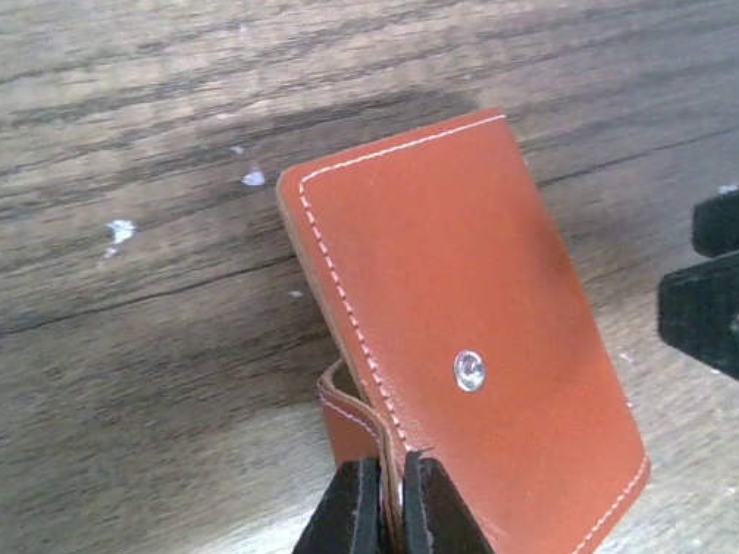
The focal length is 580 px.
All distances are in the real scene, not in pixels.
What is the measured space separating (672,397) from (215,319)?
0.140 m

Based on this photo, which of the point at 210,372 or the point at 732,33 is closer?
the point at 210,372

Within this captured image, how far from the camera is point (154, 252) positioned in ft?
0.443

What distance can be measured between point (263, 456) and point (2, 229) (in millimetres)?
77

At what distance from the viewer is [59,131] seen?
0.131 metres

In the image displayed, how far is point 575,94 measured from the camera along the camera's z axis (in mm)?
176

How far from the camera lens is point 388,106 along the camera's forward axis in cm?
15.6

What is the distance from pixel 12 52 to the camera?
130mm

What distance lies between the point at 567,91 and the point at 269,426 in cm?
13.1

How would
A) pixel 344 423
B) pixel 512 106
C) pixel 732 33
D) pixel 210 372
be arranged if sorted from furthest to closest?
pixel 732 33, pixel 512 106, pixel 210 372, pixel 344 423

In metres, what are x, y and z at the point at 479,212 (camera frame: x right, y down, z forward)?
(0.025, -0.014, 0.128)

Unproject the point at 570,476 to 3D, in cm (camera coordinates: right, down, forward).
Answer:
(4.7, 4.7, 13.2)

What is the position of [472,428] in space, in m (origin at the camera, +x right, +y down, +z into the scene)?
(0.021, 0.031, 0.118)

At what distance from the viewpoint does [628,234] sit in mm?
177

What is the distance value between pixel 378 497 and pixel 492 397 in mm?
47

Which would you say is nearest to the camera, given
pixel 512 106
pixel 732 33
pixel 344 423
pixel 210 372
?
pixel 344 423

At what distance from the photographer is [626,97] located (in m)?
0.182

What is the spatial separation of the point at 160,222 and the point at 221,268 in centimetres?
1.7

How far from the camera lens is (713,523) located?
0.177m

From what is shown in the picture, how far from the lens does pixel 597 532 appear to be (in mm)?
134

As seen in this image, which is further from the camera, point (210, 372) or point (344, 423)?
point (210, 372)

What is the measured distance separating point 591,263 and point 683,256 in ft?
0.122

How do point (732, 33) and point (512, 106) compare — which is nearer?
point (512, 106)
